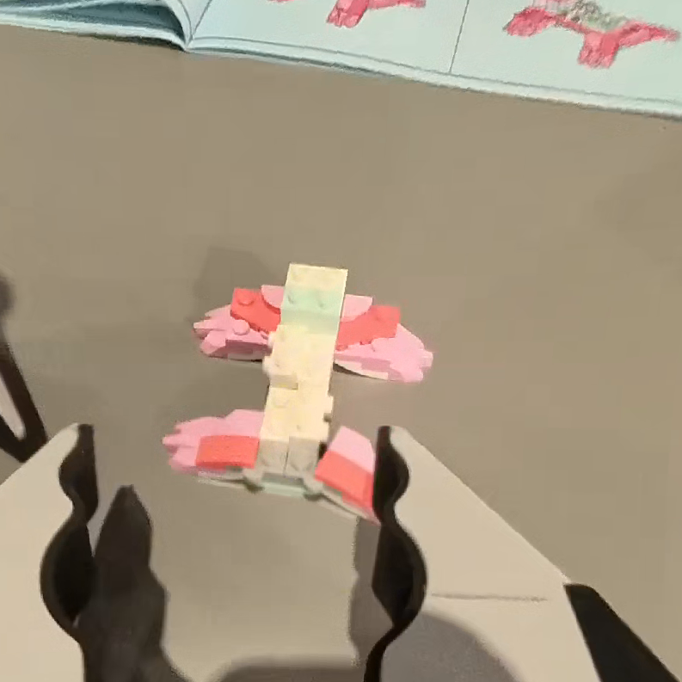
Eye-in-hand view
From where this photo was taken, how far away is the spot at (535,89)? 11.4 inches
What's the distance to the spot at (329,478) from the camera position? 6.9 inches
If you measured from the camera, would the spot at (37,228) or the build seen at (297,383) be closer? the build seen at (297,383)
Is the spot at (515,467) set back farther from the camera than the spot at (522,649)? yes
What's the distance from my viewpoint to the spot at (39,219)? 9.4 inches
